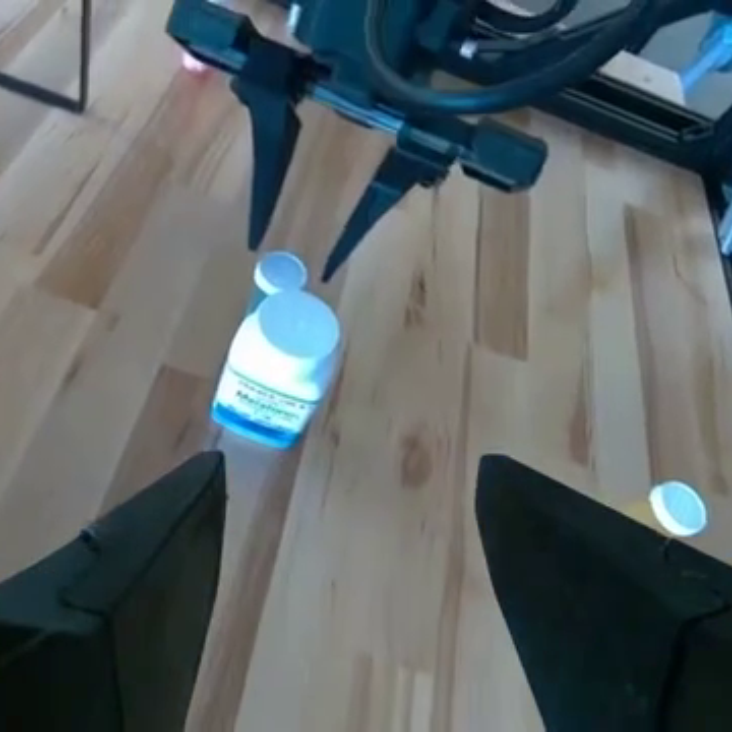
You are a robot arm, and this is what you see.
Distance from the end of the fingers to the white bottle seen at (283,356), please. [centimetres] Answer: 18.2 centimetres
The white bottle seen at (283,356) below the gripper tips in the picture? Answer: no
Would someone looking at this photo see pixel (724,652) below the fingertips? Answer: yes
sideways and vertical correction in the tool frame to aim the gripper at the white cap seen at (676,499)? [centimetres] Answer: right by 17.9 centimetres, down by 11.9 centimetres
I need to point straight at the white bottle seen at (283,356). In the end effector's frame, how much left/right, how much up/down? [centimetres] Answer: left by 2.0 centimetres, down by 3.7 centimetres
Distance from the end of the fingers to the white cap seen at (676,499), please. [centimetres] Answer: 29.0 centimetres
